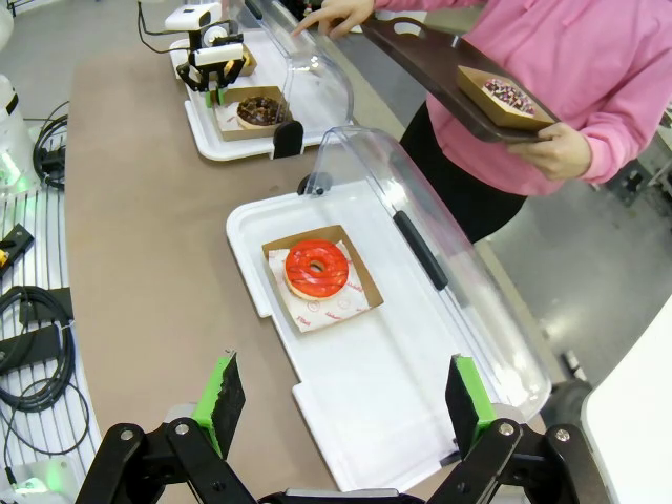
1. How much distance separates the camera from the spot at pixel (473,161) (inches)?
30.3 in.
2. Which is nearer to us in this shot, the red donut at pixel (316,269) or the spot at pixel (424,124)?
The red donut at pixel (316,269).
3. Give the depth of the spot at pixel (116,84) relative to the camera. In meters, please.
0.685 m.
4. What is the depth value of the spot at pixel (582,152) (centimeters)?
44.8 cm.
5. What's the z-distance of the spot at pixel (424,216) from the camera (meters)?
0.422 m.
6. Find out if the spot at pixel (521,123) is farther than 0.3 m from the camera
Yes.
